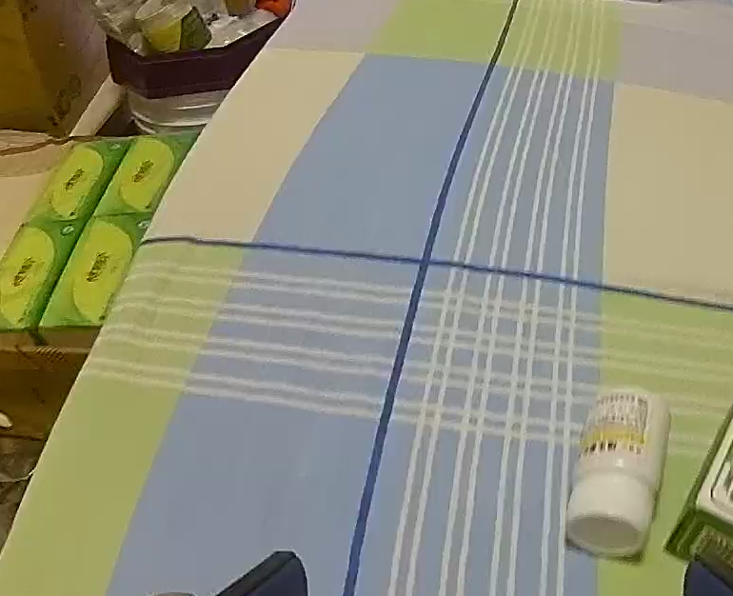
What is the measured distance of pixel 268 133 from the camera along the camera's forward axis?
360mm

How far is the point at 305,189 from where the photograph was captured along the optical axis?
32.6cm

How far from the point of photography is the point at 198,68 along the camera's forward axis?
0.95 meters

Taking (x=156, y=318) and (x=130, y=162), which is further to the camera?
(x=130, y=162)

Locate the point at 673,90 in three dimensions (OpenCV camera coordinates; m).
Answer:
(0.174, -0.127, 0.379)

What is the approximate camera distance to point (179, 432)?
239 millimetres

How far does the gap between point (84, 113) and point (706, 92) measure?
939mm

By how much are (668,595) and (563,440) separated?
6.3cm

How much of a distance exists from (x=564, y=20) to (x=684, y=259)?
23.5 cm

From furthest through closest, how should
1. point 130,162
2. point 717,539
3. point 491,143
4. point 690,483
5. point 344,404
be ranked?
point 130,162
point 491,143
point 344,404
point 690,483
point 717,539

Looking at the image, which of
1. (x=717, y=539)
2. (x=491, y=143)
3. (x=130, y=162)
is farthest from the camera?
(x=130, y=162)

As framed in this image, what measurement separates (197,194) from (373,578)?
0.667 feet

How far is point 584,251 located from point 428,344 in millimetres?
82

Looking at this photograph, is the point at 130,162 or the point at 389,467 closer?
the point at 389,467

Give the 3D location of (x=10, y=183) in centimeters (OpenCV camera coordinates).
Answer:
(-47.9, -16.3, 85.9)

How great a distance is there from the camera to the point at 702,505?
0.561ft

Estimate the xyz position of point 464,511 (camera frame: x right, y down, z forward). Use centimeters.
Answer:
(2.9, 6.5, 21.0)

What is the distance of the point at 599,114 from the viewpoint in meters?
0.36

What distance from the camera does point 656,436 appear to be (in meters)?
0.19

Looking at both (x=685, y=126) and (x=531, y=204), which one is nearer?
(x=531, y=204)

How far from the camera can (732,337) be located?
0.823ft

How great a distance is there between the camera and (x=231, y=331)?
0.27m

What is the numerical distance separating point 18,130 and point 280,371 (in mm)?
889
